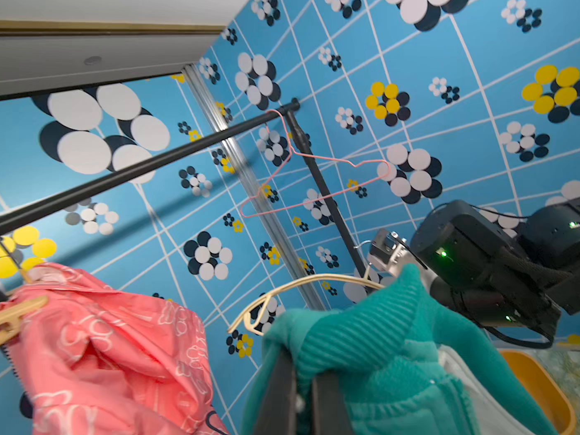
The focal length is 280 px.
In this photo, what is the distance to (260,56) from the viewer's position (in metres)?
0.683

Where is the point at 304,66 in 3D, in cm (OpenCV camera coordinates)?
(3.5, -33.4, 63.5)

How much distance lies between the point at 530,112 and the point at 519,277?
37.2 cm

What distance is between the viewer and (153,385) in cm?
35.9

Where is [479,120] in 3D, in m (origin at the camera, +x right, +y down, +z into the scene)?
(0.360, -0.172, 0.507)

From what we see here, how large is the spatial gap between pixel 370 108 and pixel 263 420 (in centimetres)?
63.0

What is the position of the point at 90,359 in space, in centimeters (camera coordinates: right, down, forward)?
(-22.0, 14.5, 32.3)

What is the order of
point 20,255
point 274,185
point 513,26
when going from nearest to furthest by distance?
1. point 513,26
2. point 20,255
3. point 274,185

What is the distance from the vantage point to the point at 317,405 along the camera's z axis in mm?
70

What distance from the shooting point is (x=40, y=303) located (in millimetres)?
301

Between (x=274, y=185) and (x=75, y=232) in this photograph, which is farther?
(x=274, y=185)

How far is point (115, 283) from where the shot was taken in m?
0.604

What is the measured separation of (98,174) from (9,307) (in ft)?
1.317

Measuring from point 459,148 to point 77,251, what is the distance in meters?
0.790

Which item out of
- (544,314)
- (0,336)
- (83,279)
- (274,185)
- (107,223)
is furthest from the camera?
(274,185)

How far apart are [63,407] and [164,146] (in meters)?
0.601

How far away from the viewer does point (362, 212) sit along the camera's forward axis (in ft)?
2.442

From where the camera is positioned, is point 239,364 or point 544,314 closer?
point 544,314

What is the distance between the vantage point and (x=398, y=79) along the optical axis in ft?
1.791

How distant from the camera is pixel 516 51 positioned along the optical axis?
1.424 feet

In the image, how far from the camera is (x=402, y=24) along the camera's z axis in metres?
0.496

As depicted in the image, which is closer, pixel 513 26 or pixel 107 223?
pixel 513 26

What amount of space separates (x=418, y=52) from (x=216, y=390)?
83.4 centimetres
